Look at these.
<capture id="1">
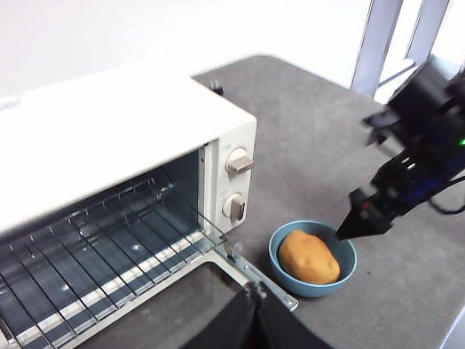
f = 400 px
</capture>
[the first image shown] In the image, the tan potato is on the right.
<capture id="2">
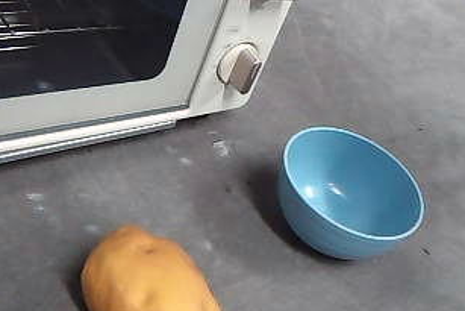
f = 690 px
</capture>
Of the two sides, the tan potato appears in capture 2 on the left.
